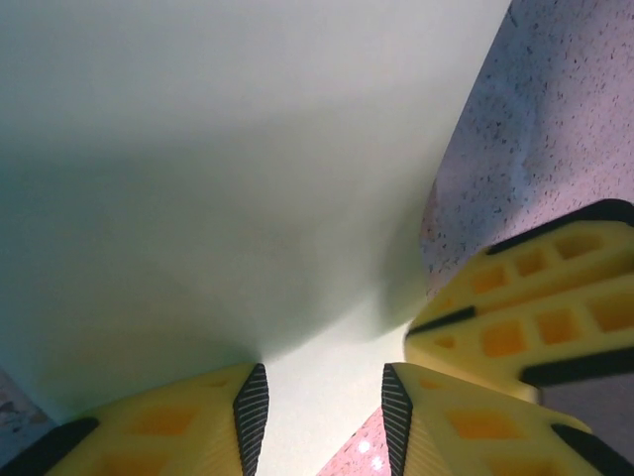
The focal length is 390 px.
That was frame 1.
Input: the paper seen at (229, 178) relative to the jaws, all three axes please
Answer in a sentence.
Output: For the jaws to reach the paper seen at (229, 178), they need to travel 18 mm left, 49 mm up and 4 mm forward.
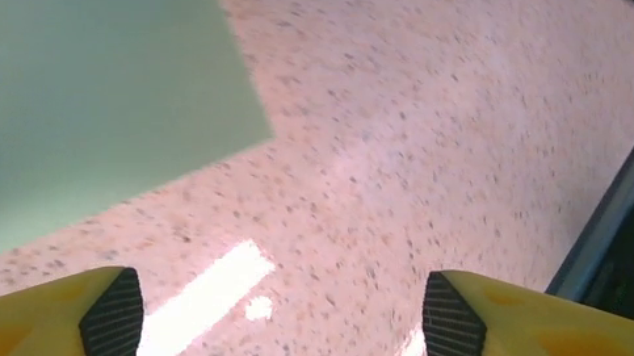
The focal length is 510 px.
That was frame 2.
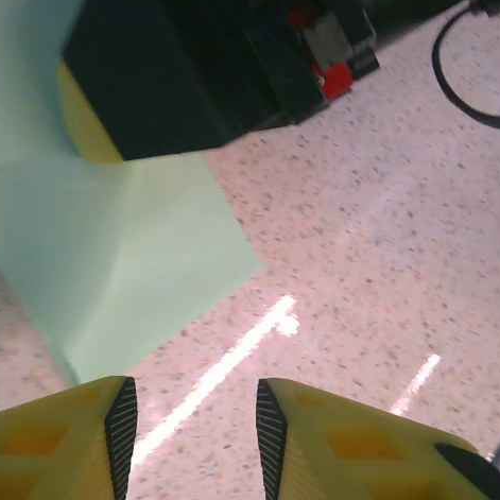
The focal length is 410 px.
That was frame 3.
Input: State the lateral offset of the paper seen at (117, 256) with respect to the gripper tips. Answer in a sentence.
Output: The sideways correction needed to align the end effector with the paper seen at (117, 256) is 33 mm left.
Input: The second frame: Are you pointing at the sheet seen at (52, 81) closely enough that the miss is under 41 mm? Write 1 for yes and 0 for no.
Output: 0
